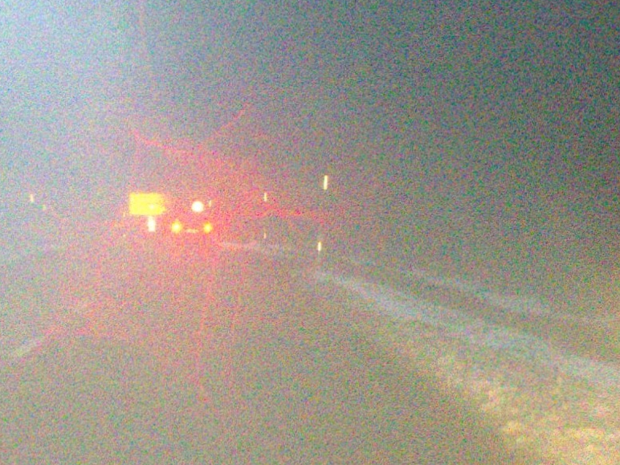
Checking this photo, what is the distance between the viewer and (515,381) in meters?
20.9

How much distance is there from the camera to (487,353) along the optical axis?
24749 mm

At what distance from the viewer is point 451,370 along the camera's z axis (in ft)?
79.0

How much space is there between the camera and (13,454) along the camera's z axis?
1500 centimetres

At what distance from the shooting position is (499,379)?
69.2 feet

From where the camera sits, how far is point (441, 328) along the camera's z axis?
3028cm

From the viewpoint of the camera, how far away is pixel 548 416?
59.2 ft

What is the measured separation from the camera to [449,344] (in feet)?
84.5

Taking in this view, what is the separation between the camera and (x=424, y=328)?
2937 centimetres
